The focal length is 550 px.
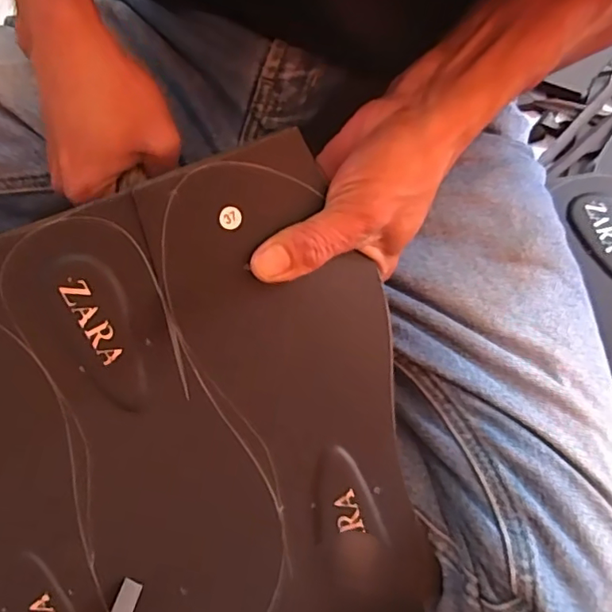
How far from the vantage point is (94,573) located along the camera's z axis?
0.895 feet

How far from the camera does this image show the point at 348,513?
0.949 feet

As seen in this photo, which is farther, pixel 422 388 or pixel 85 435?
pixel 422 388

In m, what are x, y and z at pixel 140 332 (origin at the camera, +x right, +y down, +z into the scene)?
(-0.083, 0.013, 0.260)

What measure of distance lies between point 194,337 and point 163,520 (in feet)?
0.33

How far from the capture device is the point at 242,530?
28.5cm

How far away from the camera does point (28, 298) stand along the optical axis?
24.8 cm

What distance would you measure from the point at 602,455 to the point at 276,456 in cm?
16.6

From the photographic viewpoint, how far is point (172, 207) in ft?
0.81

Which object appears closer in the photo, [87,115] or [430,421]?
[87,115]

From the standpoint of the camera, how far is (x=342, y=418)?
0.935 feet

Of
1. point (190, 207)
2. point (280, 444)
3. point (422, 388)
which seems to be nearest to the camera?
point (190, 207)

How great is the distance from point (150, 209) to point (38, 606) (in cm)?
21.5

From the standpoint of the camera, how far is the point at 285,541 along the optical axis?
11.30 inches

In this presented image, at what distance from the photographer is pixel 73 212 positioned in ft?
0.79

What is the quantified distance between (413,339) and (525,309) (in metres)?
0.07

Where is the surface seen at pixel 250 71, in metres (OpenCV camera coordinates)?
(-0.037, -0.145, 0.339)

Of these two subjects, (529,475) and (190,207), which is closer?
(190,207)

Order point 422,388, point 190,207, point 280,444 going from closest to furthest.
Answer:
point 190,207 → point 280,444 → point 422,388

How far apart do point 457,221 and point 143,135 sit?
0.19 meters

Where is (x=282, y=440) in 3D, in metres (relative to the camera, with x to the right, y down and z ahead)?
(-0.014, 0.070, 0.282)

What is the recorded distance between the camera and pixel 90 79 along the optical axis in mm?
265

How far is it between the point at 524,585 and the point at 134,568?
0.19 meters
